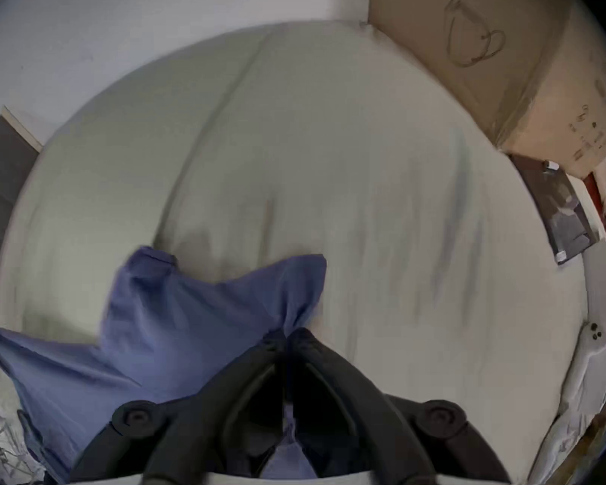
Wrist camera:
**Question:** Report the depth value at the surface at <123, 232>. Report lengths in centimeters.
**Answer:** Around 16.4cm.

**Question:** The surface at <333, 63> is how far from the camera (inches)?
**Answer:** It's 10.1in away.

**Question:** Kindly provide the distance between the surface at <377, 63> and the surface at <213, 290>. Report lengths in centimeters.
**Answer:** Roughly 39.7cm.

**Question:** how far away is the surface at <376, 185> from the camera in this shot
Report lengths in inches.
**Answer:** 6.6in from the camera.

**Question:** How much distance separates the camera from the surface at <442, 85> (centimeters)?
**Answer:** Roughly 24.1cm.

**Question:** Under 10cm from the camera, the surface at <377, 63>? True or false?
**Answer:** false

